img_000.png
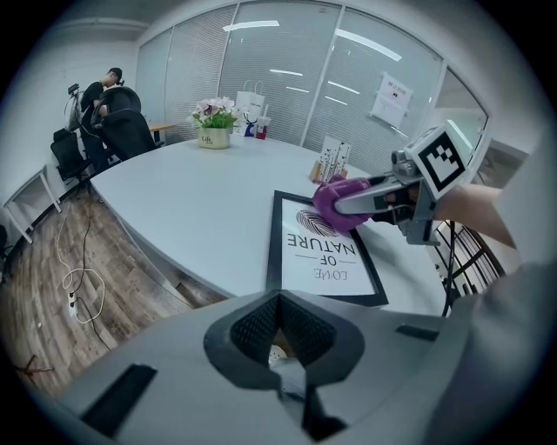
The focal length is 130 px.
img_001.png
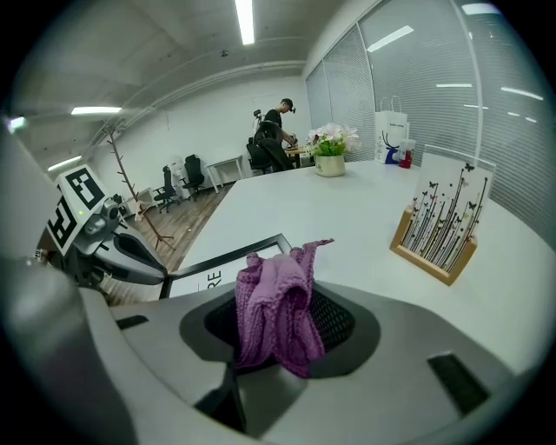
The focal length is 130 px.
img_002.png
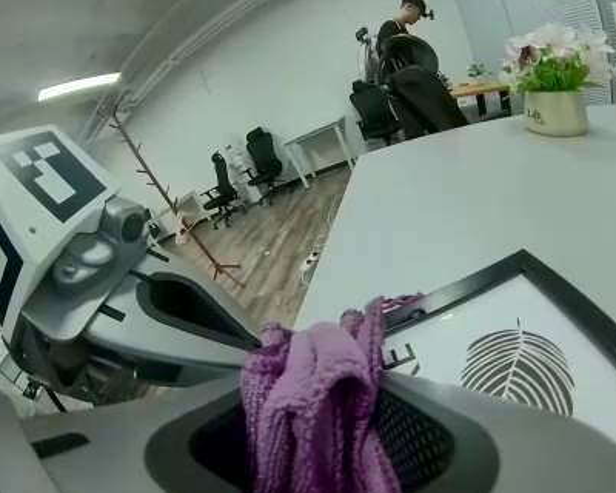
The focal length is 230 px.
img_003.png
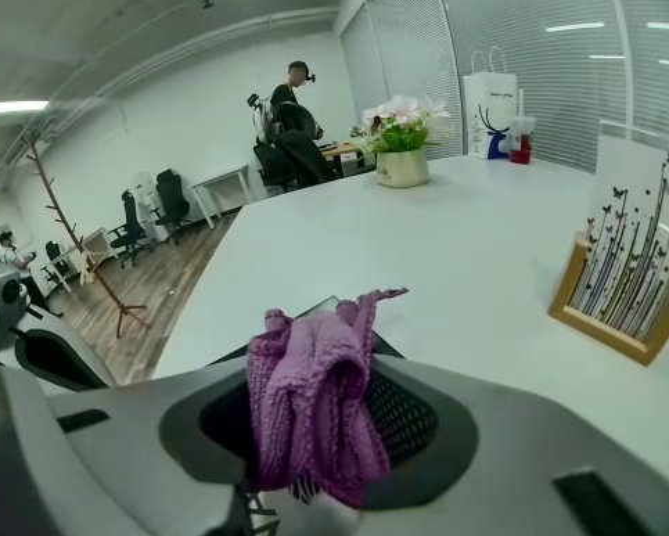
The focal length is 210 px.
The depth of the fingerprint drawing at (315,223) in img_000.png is 21.4cm.
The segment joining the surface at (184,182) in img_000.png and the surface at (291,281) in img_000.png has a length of 27.6cm.
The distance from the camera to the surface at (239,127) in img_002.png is 378.2cm.
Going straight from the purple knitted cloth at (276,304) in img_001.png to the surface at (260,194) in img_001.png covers 39.4cm.
